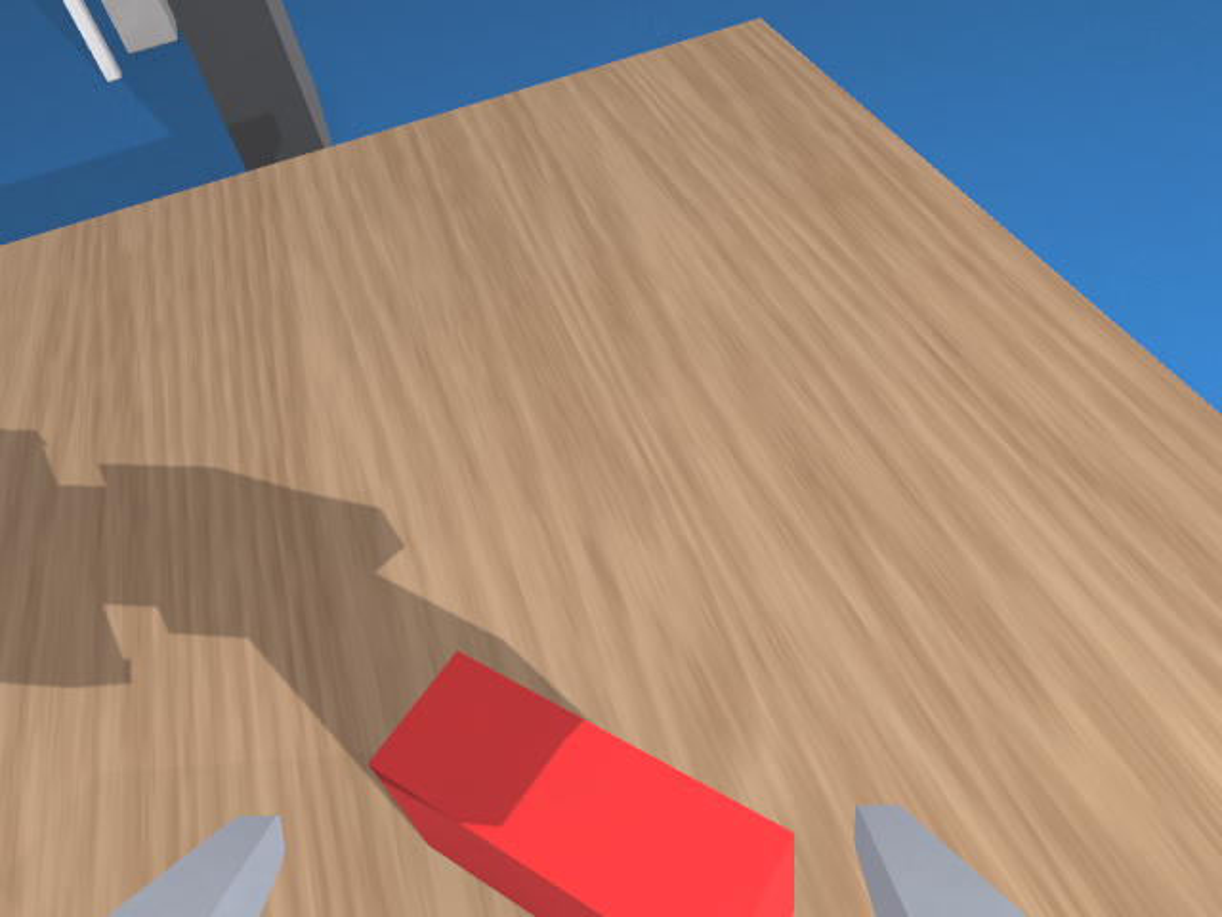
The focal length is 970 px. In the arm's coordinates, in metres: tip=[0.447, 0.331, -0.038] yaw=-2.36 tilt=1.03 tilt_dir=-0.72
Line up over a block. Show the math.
Block: pixel (573, 810)
Spot straight below the gripper: (601, 905)
Offset right in the picture: about -0.006 m
Offset up in the picture: about 0.017 m
Picture right, in the arm's axes = (cos(yaw), sin(yaw)) = (cos(-2.36), sin(-2.36)) = (-0.710, -0.704)
Picture up, in the arm's axes = (-sin(yaw), cos(yaw)) = (0.704, -0.710)
Move = offset right * picture right + offset up * picture up = -0.006 * (-0.710, -0.704) + 0.017 * (0.704, -0.710) = (0.016, -0.008) m
Goal = tip + move = (0.447, 0.331) + (0.016, -0.008) = (0.463, 0.323) m
Distance to move = sqrt(0.016^2 + (-0.008)^2) = 0.018 m
Lined up to begin with (within 0.02 m)? 0.018 < 0.02, so yes
